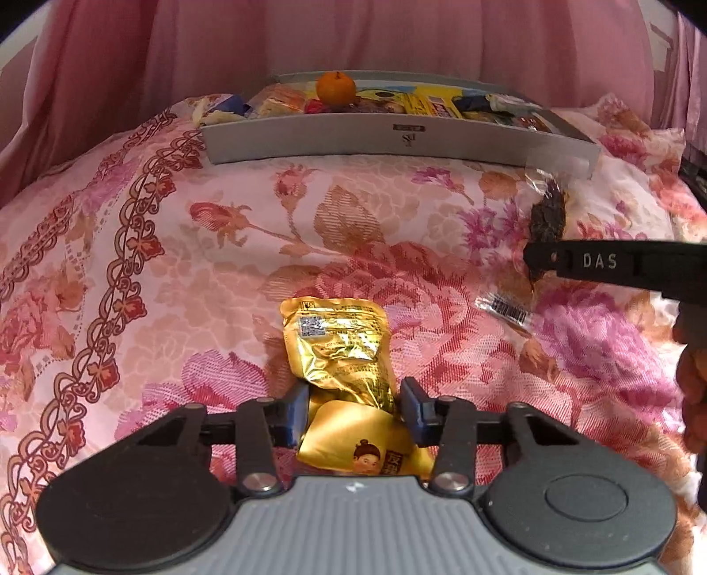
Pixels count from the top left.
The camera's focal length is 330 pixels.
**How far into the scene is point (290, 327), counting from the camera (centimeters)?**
15.6 centimeters

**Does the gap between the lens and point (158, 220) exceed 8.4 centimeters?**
yes

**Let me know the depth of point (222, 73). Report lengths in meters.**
0.416 meters

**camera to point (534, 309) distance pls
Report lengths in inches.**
8.3 inches

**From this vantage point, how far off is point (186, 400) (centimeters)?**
14.9 centimeters

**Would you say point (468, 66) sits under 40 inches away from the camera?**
yes

